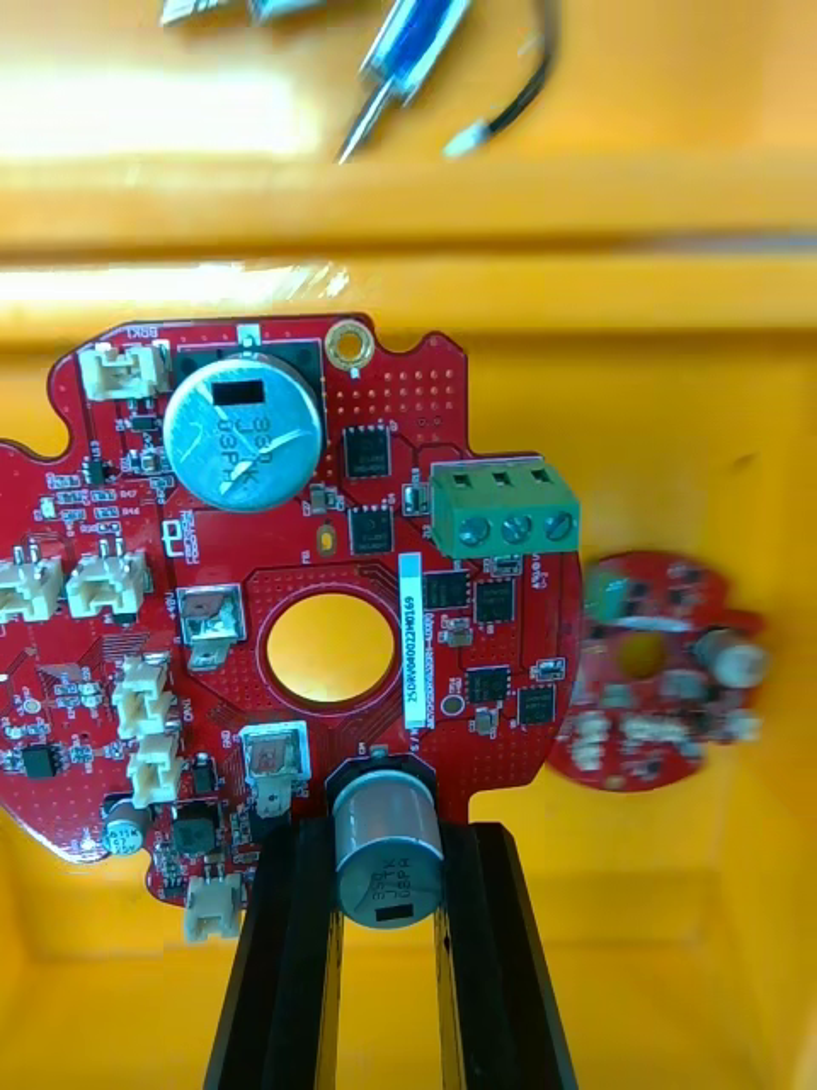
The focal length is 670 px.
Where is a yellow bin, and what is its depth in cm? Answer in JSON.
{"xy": [645, 278], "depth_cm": 14.0}
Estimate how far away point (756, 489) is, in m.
0.22
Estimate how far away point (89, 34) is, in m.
0.18
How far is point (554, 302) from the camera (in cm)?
14.2
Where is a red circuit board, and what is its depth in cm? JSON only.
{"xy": [608, 724], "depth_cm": 23.9}
